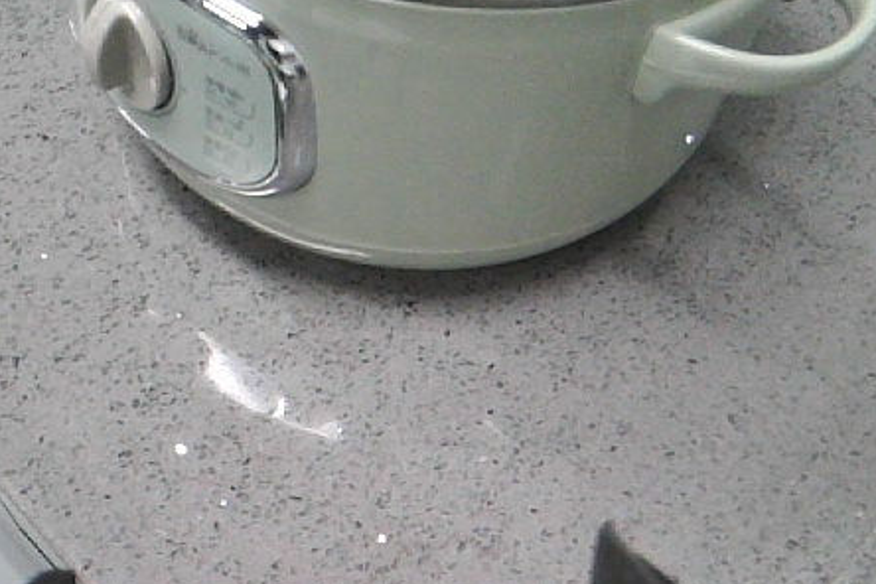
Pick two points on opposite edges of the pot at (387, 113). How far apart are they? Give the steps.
Physical size ≈ 19.9 cm
Edge pixels: (107, 92), (780, 92)
Size in pixels = 780 - 107 = 673 px
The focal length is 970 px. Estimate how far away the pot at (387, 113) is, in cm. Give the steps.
Depth = focal length * physical size / size in pixels = 970 * 19.9 / 673 = 28.7 cm
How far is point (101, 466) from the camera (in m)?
0.32
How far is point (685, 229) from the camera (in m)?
0.38
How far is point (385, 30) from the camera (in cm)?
25.1
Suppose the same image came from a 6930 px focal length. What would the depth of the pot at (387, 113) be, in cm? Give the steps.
Depth = focal length * physical size / size in pixels = 6930 * 19.9 / 673 = 204.9 cm
